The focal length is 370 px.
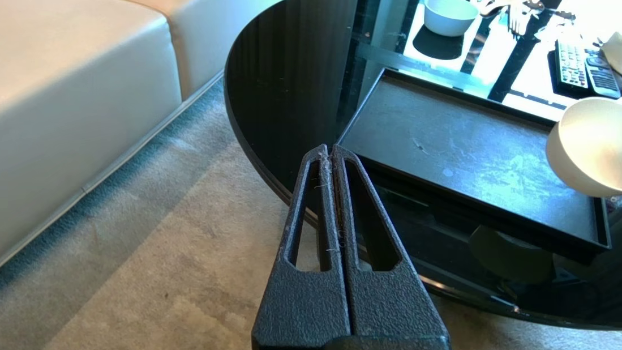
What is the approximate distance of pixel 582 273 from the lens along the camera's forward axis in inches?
17.35

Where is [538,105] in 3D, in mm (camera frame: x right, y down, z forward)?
(412, -127, 683)

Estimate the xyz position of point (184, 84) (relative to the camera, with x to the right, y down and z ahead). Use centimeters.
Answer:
(-36.9, -26.3, 105.9)

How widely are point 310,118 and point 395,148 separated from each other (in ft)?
0.460

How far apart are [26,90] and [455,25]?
0.852 m

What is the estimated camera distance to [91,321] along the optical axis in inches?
30.14

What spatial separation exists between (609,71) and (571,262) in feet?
1.729

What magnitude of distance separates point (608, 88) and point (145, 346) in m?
1.037

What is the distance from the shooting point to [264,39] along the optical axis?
2.438ft

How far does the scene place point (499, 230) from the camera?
47.2 centimetres

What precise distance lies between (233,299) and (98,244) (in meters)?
0.376

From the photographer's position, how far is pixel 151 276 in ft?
2.786

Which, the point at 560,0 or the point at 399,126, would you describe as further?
the point at 560,0

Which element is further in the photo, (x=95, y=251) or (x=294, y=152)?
(x=95, y=251)

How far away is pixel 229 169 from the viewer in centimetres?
110.8

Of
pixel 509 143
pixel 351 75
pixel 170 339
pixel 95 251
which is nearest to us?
pixel 509 143

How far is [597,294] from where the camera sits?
1.390 feet

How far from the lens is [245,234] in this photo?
953mm

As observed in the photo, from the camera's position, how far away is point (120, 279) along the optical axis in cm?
83.8

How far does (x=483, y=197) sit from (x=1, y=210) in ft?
2.654

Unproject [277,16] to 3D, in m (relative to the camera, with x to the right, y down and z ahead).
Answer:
(-0.076, -0.352, 0.820)

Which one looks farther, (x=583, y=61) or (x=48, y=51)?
(x=583, y=61)

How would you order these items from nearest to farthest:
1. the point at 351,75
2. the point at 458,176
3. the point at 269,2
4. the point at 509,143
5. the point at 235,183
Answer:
the point at 458,176 < the point at 509,143 < the point at 351,75 < the point at 235,183 < the point at 269,2
